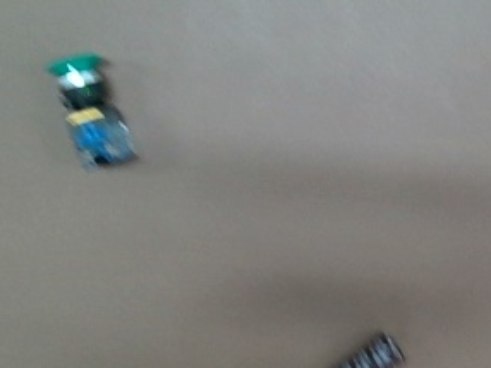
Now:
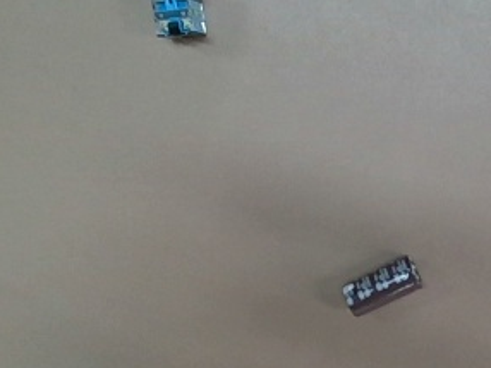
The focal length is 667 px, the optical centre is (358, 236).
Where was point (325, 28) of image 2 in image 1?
[254, 124]
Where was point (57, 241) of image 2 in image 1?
out of view
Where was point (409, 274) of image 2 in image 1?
[388, 351]
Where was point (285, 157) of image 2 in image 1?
[241, 259]
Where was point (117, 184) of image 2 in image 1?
[76, 318]
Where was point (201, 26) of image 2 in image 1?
[128, 148]
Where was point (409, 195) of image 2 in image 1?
[374, 272]
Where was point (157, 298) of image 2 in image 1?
out of view
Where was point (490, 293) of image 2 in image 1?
[474, 352]
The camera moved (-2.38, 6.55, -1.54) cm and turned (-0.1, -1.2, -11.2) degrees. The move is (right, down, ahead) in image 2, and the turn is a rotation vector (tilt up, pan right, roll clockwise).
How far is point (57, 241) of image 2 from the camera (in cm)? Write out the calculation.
In image 1: out of view, so can't triangulate
Estimated depth ≈ 57.7 cm
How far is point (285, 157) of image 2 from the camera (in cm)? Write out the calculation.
In image 1: (241, 259)
Lens distortion: small
With the camera's turn undone = (241, 259) rotated by (0.1, 1.2, 11.2) degrees = (253, 236)
Parallax in y = 236 - 157 = 79 px
Pixels from centre = 236 - 236 = 0 px
Depth = (focal length * move down - pixels from centre * move ahead) / parallax = (667 * 6.55 - 0 * (-1.54)) / 79 = (4368.85 - 0) / 79 = 4368.85 / 79 = 55.3 cm
